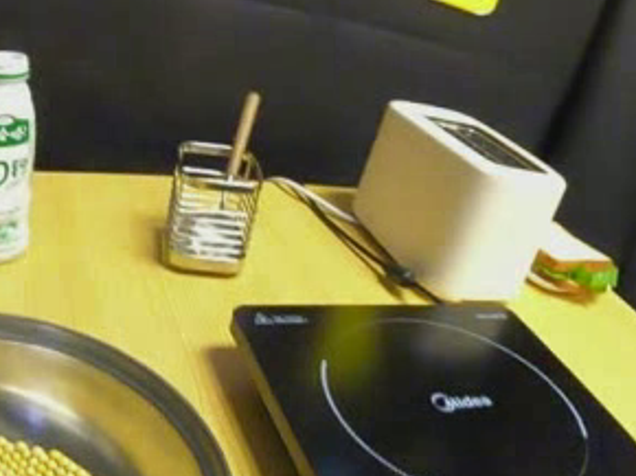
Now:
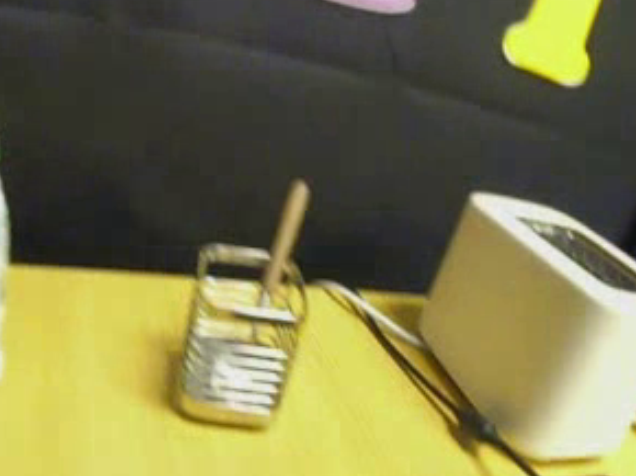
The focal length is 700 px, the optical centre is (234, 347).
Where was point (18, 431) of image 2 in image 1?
[46, 284]
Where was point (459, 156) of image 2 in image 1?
[388, 76]
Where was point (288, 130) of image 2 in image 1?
[244, 58]
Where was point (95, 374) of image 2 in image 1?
[99, 244]
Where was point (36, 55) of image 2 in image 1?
[33, 4]
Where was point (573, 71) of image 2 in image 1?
[483, 3]
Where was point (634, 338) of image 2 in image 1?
[519, 205]
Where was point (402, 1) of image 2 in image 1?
out of view
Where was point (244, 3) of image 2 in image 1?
out of view
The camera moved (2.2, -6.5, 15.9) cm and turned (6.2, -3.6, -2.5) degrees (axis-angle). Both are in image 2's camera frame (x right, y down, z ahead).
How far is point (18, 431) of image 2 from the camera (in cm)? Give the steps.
In image 1: (46, 284)
Lens distortion: too large to triangulate
Depth by eye ≈ 45.1 cm
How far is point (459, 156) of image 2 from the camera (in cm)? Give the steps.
In image 1: (388, 76)
Lens distortion: too large to triangulate
Depth by eye ≈ 80.2 cm
